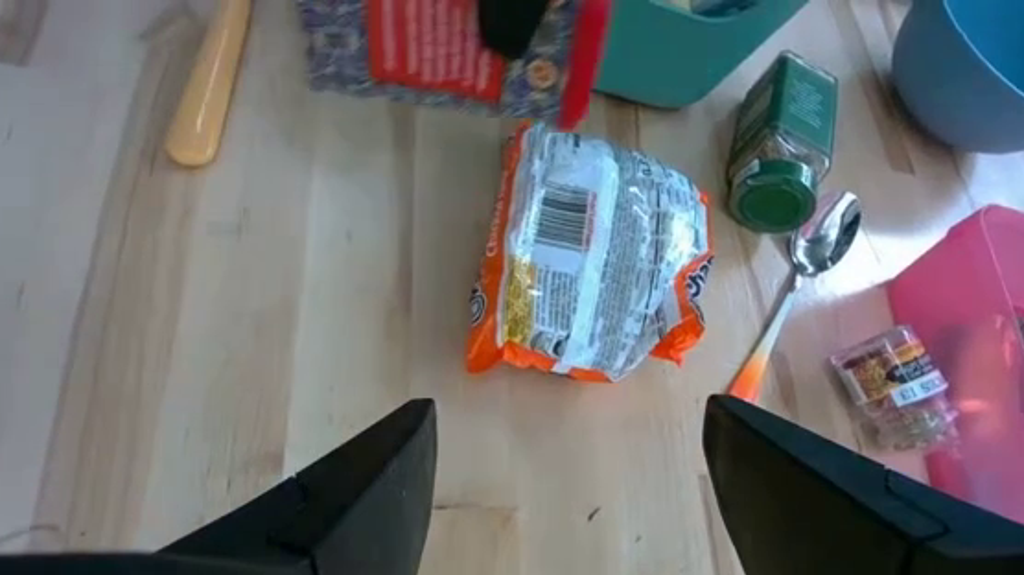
What's the camera's distance to the ramen packet at column 597, row 258?

The estimated depth of the ramen packet at column 597, row 258 from the camera is 26.0 centimeters.

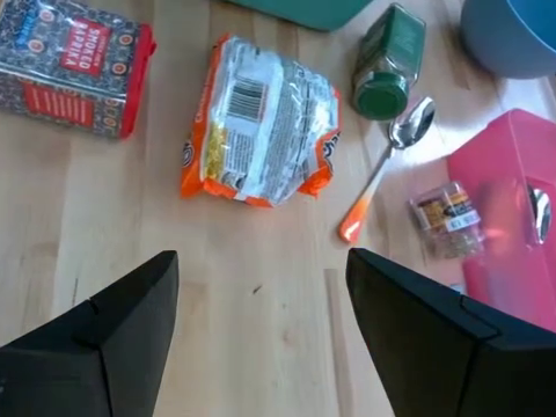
What's the camera's distance to the noodle packet at column 258, row 148?

The estimated depth of the noodle packet at column 258, row 148 from the camera is 24.8 centimeters.

